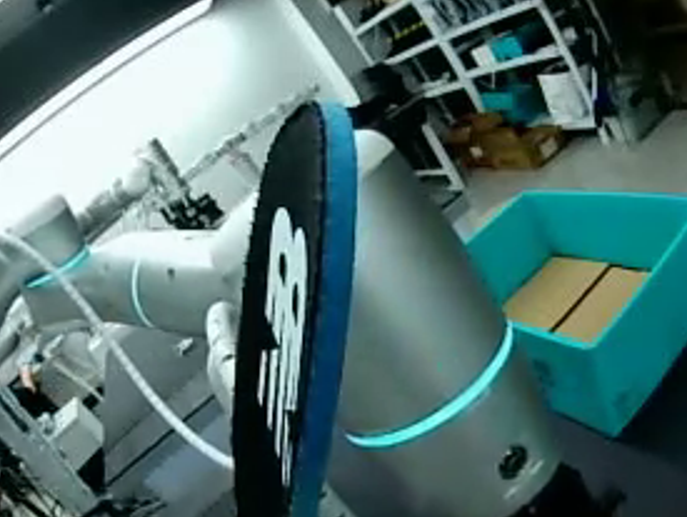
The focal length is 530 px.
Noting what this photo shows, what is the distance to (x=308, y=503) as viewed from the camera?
87 millimetres

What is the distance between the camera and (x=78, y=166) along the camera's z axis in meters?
4.193

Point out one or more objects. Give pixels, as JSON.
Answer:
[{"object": "insole", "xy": [283, 315]}]

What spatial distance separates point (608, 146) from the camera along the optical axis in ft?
10.361

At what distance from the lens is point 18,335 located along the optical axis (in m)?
1.552

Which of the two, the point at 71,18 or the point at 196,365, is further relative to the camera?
the point at 71,18

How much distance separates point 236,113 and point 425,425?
4.778 metres

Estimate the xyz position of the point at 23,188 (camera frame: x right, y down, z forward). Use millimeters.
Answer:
(-2791, -722, 4024)

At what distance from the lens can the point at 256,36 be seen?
4.708 metres

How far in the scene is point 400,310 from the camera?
0.207m

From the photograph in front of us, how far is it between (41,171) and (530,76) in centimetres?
414.1

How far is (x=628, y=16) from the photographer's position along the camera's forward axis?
2.928 meters

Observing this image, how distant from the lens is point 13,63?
3.883 meters

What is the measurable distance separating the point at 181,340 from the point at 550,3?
9.736ft

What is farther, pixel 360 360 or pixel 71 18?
pixel 71 18

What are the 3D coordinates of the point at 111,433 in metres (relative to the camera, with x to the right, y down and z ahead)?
(-0.724, 0.530, 1.456)

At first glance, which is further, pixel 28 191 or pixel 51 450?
pixel 28 191

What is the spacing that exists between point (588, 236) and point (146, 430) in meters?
1.177
